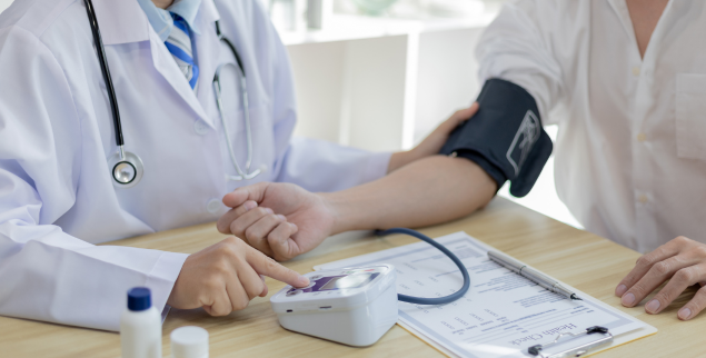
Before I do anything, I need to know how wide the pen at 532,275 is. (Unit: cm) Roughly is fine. Approximately 1 centimeter
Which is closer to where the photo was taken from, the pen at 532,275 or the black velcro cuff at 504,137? The pen
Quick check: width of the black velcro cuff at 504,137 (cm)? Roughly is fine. Approximately 14 centimeters
